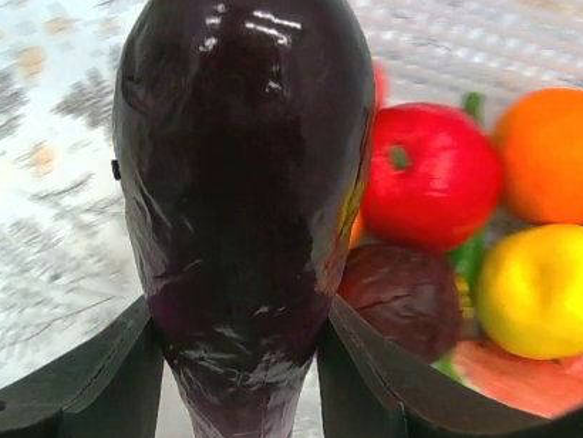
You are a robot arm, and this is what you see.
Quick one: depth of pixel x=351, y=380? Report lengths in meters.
Roughly 0.100 m.

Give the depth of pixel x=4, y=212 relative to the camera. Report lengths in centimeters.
29.6 cm from the camera.

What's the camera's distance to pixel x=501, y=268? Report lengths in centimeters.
Around 29.3 cm.

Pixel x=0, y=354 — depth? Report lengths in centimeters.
Roughly 28.3 cm.

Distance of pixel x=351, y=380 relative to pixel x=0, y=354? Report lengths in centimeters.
roughly 25.1 cm

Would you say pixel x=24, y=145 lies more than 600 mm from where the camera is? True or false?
false

